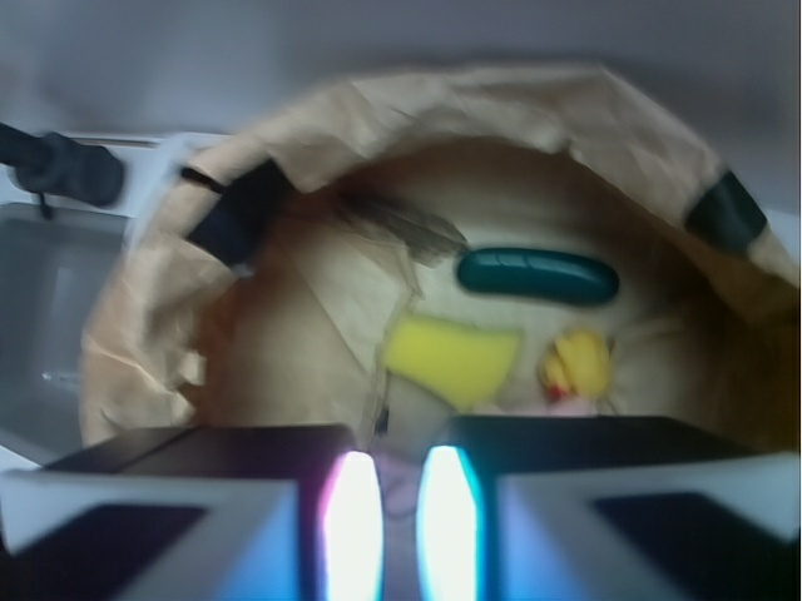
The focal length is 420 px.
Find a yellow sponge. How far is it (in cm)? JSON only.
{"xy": [451, 358], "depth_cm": 21.0}
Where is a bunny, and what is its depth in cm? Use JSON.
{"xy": [399, 481], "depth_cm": 21.4}
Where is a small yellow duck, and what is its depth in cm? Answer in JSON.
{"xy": [577, 366], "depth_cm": 18.2}
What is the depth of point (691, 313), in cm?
19.0
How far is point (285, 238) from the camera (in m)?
0.222
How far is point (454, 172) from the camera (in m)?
0.194
